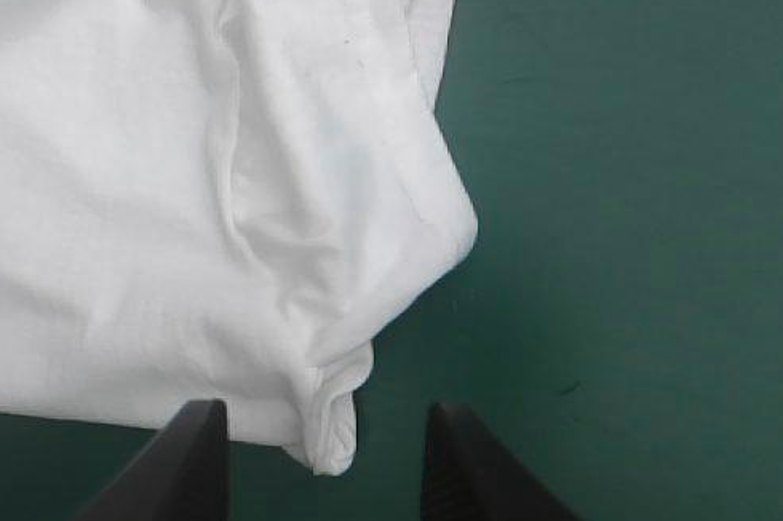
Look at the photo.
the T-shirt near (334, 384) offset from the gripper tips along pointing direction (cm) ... 11.7
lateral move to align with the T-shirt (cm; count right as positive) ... 0.4
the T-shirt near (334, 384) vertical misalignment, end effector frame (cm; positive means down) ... 5.5
